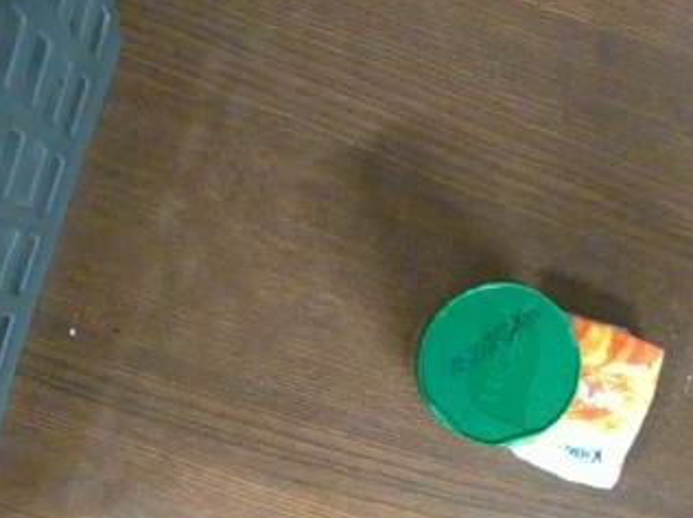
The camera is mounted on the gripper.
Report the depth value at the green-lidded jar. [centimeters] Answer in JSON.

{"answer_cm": 28.6}

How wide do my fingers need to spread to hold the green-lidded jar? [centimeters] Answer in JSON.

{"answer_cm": 6.5}

